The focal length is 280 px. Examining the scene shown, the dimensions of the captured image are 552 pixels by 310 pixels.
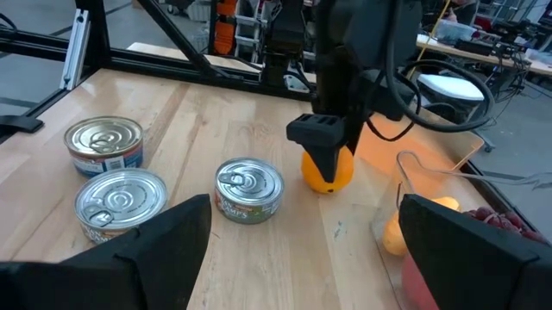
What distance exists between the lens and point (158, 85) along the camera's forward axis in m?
0.555

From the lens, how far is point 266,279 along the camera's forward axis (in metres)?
0.278

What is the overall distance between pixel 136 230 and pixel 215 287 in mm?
217

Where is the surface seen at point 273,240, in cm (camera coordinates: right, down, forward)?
(-0.4, 9.6, 31.7)

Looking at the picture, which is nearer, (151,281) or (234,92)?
(151,281)

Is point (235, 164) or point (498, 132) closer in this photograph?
point (235, 164)

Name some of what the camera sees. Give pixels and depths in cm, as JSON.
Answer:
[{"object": "orange", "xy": [344, 172], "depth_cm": 37.6}]

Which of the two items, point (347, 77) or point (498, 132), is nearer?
point (347, 77)

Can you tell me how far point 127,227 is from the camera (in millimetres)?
259

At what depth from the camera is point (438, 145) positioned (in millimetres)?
561

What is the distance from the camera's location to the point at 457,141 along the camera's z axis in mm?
529

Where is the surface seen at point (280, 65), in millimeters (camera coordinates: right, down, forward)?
(7, -192, 590)

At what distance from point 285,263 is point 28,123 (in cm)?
39.3

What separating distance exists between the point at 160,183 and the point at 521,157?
309.7 centimetres

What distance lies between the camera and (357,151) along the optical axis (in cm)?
49.2

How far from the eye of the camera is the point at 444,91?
1752mm

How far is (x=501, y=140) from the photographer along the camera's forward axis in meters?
2.603

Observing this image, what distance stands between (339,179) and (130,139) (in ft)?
0.896
